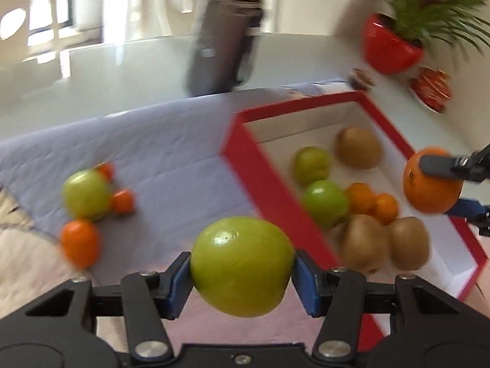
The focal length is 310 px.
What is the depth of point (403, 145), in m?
0.377
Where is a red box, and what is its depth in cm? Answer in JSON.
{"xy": [241, 145], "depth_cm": 31.7}
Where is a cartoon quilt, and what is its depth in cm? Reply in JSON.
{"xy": [165, 149], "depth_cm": 33.6}
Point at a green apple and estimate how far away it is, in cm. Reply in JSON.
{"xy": [243, 266], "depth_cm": 12.2}
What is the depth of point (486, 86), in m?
0.545
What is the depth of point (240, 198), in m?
0.333
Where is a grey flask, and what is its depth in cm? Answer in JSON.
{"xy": [226, 31], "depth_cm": 34.1}
